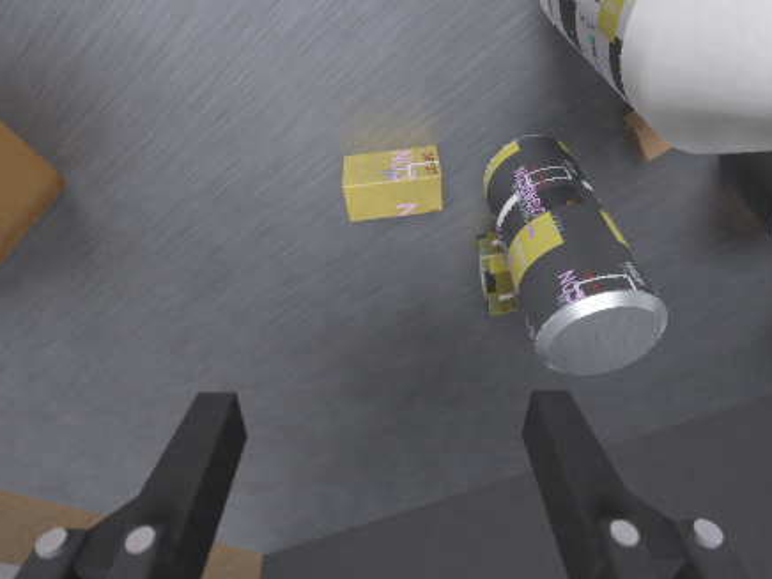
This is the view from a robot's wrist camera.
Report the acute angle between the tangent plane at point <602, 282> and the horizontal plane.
90°
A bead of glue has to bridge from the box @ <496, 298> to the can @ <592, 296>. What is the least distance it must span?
14 mm
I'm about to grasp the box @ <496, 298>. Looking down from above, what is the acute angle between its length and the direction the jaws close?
76°
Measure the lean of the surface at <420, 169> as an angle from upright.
1°
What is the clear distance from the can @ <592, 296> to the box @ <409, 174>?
28 mm
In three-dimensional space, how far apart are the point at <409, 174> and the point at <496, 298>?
121 mm
